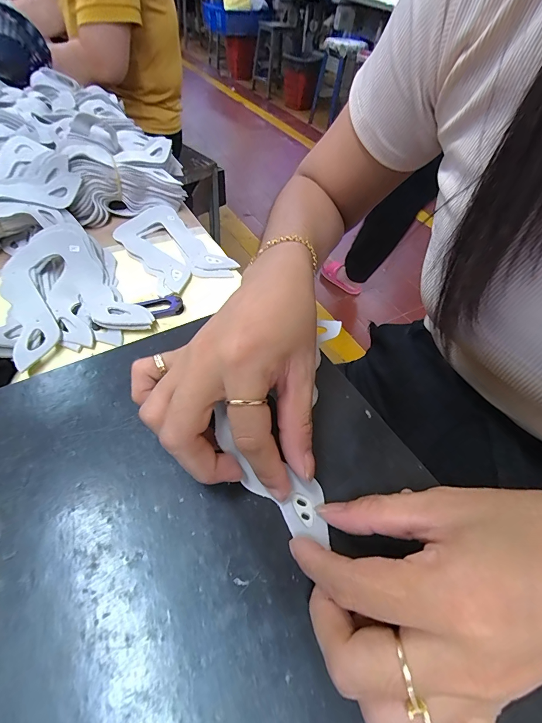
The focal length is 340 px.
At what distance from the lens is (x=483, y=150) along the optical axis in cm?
19.5

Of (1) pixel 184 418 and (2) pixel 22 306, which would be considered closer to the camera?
(1) pixel 184 418

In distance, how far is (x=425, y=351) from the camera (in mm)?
365

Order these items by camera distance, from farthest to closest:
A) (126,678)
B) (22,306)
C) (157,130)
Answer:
1. (157,130)
2. (22,306)
3. (126,678)

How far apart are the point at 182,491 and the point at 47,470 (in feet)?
0.245

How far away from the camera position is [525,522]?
0.127 m

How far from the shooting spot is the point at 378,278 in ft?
5.031

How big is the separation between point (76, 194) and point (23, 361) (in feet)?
0.669

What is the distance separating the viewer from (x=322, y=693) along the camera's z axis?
142 mm

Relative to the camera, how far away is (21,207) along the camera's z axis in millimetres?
316

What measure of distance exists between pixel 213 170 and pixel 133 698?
1260mm

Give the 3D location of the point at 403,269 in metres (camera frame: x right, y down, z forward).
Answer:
(0.588, -0.406, 1.520)

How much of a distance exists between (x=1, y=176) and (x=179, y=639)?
16.91 inches

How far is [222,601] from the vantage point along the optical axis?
0.158 m

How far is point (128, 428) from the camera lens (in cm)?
20.7

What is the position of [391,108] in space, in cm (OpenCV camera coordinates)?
(8.5, -17.9, 24.2)

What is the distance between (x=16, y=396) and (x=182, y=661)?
0.564 ft

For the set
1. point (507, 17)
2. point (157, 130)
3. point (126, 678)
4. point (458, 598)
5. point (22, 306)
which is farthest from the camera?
point (157, 130)

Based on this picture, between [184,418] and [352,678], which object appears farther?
[184,418]

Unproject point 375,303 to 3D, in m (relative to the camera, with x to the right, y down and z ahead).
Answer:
(0.466, -0.260, 1.528)

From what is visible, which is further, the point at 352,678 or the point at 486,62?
the point at 486,62

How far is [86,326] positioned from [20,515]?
14.9 cm

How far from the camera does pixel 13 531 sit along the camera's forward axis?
0.168m
